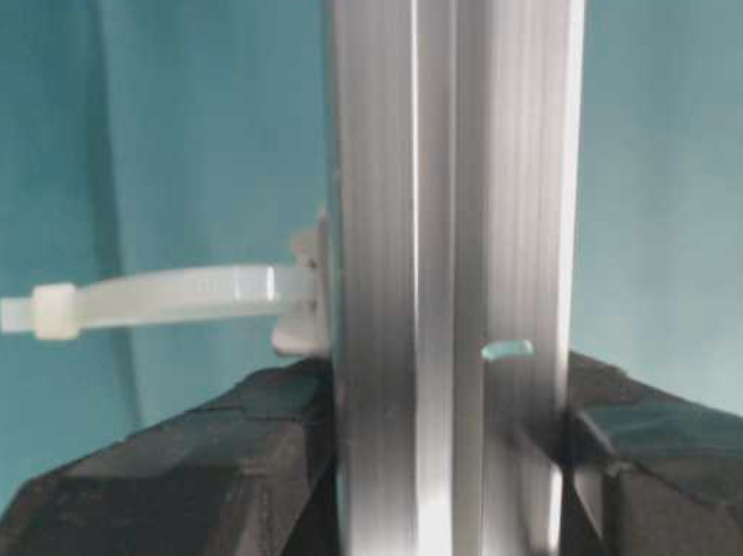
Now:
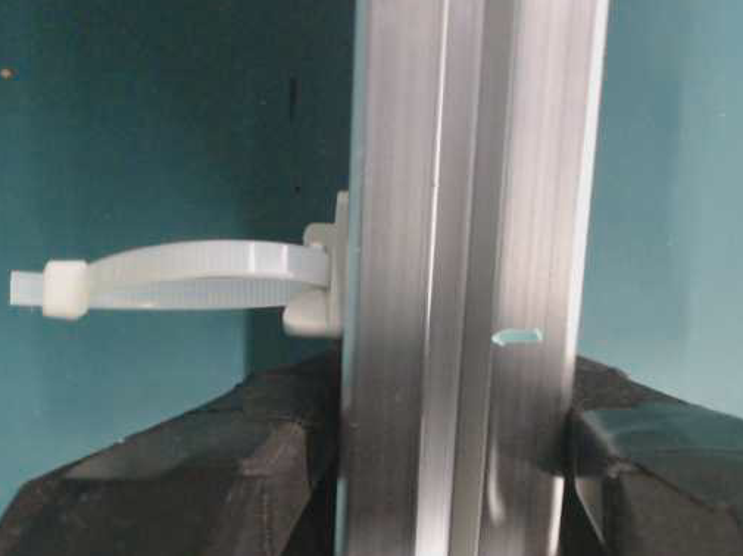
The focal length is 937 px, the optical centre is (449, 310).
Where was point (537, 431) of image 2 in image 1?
moved
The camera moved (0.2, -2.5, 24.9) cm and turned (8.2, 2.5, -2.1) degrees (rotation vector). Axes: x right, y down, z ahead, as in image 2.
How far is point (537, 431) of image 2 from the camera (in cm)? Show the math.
In image 1: it moved, so can't triangulate
Estimated depth ≈ 11.9 cm
